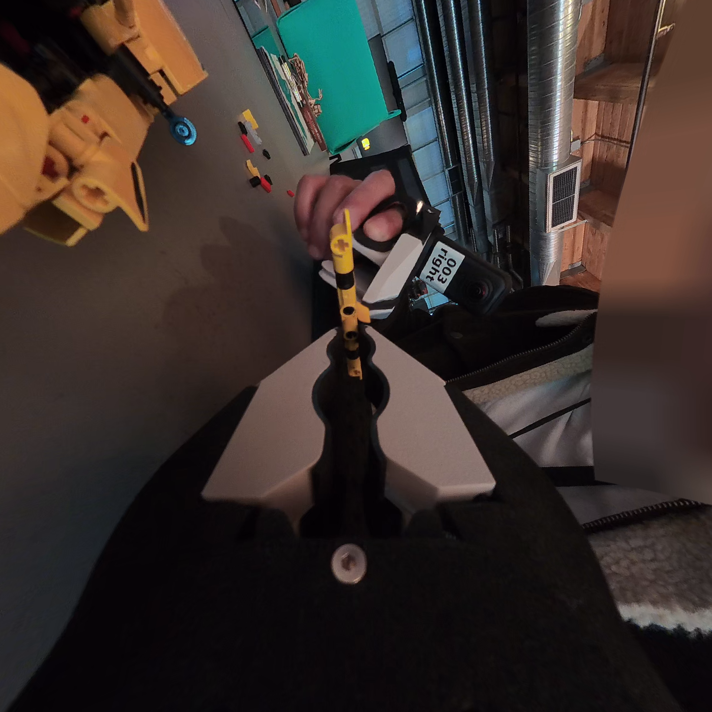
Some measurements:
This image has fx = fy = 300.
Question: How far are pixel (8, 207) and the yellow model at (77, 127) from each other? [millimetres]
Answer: 37

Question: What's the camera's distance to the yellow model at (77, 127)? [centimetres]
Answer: 6.7

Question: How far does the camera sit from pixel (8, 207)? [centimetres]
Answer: 4.5

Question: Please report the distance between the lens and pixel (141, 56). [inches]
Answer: 3.8

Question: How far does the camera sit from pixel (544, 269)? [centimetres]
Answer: 398.1

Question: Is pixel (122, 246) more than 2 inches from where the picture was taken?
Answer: Yes

